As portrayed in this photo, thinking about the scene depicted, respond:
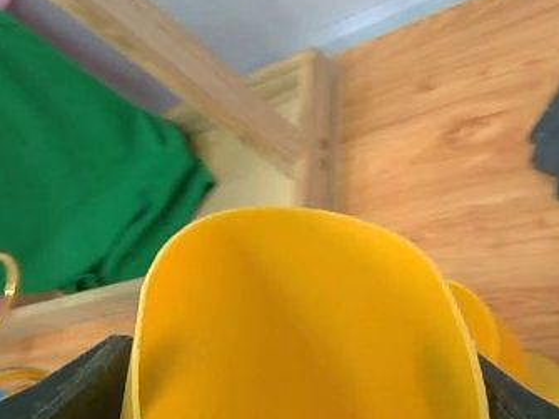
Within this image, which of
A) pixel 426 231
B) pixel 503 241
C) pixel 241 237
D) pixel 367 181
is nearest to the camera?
pixel 241 237

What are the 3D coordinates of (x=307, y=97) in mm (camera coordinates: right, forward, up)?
(30, 664, 110)

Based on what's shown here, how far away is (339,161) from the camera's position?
673mm

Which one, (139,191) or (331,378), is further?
(139,191)

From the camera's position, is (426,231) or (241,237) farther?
(426,231)

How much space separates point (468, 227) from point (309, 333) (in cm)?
41.8

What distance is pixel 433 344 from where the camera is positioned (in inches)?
5.41

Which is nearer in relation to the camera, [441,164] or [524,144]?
[524,144]

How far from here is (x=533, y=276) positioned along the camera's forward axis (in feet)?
1.627

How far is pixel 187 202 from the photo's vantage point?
0.767 metres

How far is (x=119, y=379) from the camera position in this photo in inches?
5.15

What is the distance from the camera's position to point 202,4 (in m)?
0.750

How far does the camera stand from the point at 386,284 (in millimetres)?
147

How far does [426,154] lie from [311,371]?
47.3 cm

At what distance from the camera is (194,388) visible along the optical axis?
0.154 metres

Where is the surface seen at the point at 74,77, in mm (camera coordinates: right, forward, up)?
(-222, 732, 141)

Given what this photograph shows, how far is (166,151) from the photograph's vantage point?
2.548 feet

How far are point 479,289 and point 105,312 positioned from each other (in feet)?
1.496

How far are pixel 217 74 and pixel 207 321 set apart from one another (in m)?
0.441

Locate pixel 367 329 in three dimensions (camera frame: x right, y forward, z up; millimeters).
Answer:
(22, 155, -29)

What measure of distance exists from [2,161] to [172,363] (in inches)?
25.37

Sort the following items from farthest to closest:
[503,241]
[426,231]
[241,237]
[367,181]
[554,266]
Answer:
[367,181]
[426,231]
[503,241]
[554,266]
[241,237]

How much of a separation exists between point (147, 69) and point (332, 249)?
39.8 cm
